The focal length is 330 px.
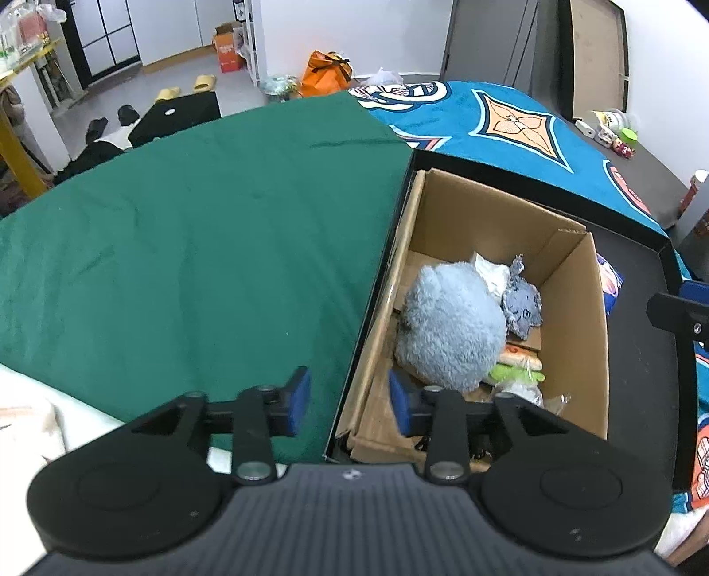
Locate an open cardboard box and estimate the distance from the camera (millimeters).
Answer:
[571,310], 219 millimeters

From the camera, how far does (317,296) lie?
302 mm

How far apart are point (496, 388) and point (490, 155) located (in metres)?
0.366

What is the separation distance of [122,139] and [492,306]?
1553mm

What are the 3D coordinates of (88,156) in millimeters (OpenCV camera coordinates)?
(-912, -484, 800)

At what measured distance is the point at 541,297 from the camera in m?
0.278

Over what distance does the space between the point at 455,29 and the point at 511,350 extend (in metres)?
1.702

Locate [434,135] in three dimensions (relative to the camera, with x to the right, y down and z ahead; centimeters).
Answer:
(12.5, -23.7, 44.0)

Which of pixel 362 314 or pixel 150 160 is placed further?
pixel 150 160

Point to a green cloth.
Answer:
(199,247)

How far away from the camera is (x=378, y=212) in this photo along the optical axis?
0.356m

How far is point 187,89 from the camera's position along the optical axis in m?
1.462

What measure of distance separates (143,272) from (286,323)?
0.601 ft

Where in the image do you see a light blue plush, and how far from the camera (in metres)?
(448, 328), 0.188 metres

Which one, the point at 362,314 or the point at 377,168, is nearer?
the point at 362,314

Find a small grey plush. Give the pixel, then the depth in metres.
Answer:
[523,301], 0.248 metres

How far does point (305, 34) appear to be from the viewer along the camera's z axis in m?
1.055

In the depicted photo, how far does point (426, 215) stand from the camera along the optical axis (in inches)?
10.50

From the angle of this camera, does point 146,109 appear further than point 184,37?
No

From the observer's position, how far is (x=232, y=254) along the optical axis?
0.327 meters

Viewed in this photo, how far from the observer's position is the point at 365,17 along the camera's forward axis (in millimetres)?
1054

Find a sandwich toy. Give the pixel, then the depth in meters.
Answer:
[518,359], 0.206 meters
